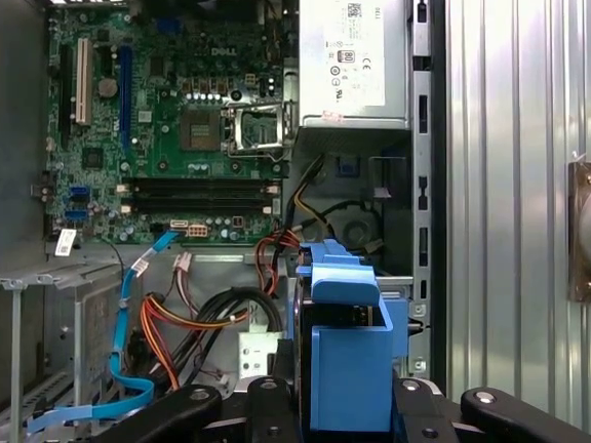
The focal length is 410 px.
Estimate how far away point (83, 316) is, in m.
0.296
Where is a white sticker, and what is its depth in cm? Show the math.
Pixel: (65, 243)
Opposite edges: (61, 255), (70, 229)
Apparent span = √((70 - 61)² + (255 - 229)²) = 28 px
Actual span ≈ 2.4 cm
Depth = focal length · actual span / apparent span = 410 · 2.4 / 28 = 35.1 cm
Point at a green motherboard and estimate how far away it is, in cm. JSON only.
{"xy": [145, 163], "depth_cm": 42.2}
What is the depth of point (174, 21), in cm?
42.5
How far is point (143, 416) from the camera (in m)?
0.094
